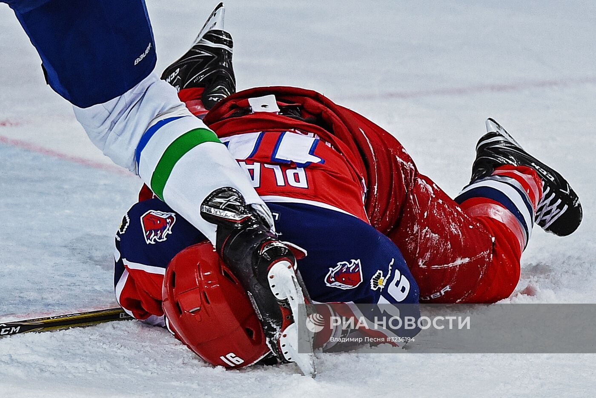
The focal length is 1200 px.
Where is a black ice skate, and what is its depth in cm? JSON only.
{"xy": [263, 273], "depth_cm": 202.7}
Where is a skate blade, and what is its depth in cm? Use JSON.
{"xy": [298, 328], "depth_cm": 206.1}
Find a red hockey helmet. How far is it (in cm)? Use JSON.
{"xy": [211, 309], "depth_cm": 208.0}
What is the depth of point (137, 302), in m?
2.405
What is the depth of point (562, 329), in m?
2.417
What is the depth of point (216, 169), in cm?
215.5
